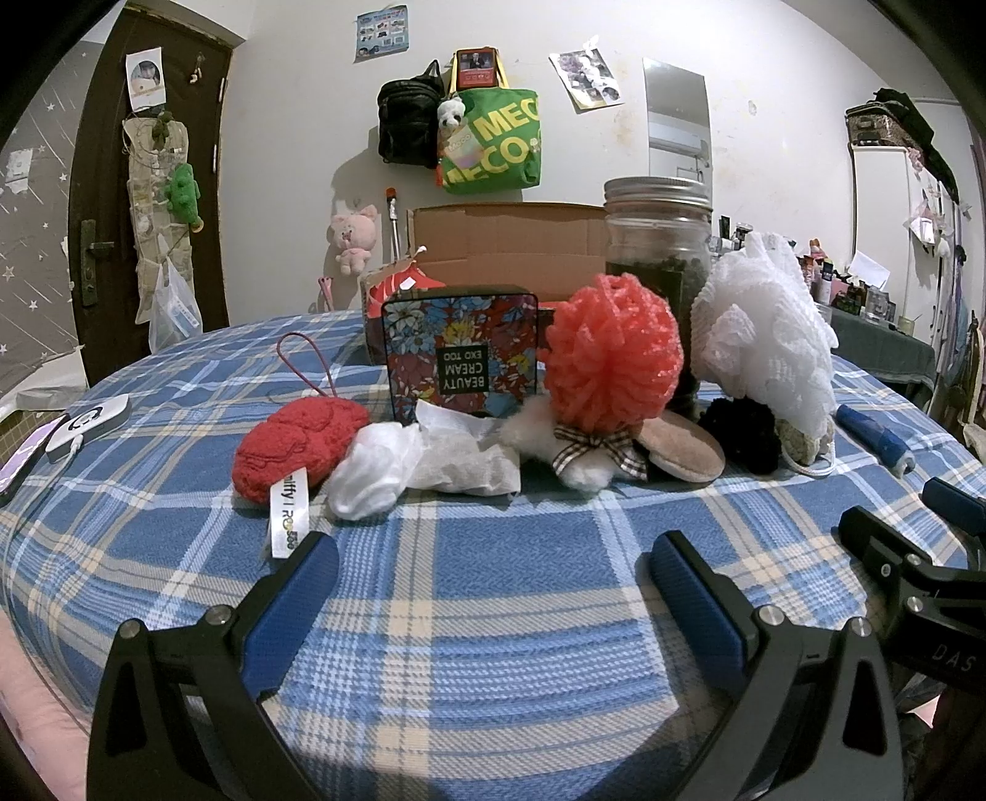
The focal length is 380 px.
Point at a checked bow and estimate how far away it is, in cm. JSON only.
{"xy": [570, 454], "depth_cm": 12.6}
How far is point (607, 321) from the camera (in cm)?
10.8
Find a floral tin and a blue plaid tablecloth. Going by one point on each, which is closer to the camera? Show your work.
Floral tin: at (463, 358), depth ~ 16.2 cm
Blue plaid tablecloth: at (524, 617), depth ~ 8.8 cm
Compare the depths: 8.8 < 16.2
Closer: blue plaid tablecloth
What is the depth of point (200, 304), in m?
1.094
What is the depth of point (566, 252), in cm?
46.4
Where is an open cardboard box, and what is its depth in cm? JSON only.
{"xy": [512, 247], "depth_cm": 45.9}
